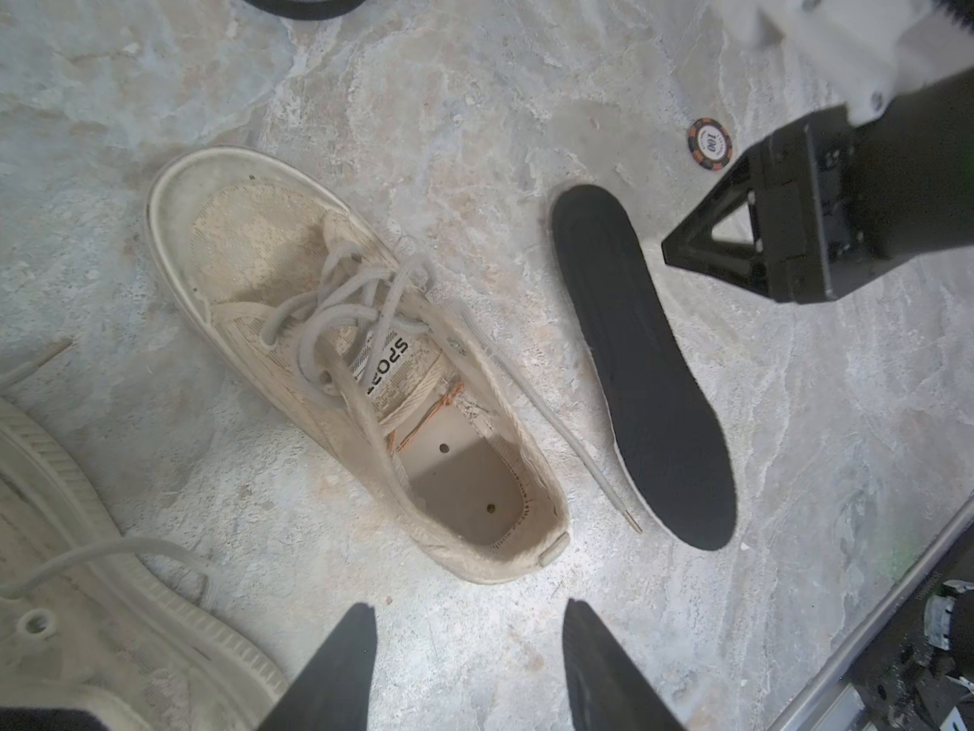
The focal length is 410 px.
### whats the distance gripper tips -> the poker chip
[centimetres] Reply in plain English.
It measures 36.4 cm.

### Work out how much the end effector should move sideways and vertically to point at the shoe at 285,280. [centimetres] Reply in plain English.
The move is 9.0 cm to the left and 4.1 cm up.

### how far left-right is the black insole at 666,427 relative to the hand
[centimetres] Reply in plain English.
About 13.1 cm to the right.

### Along the gripper's pointing direction, how far is the fingertip plane from the black insole at 666,427? [centimetres] Reply in plain English.
17.0 cm from the fingertips.

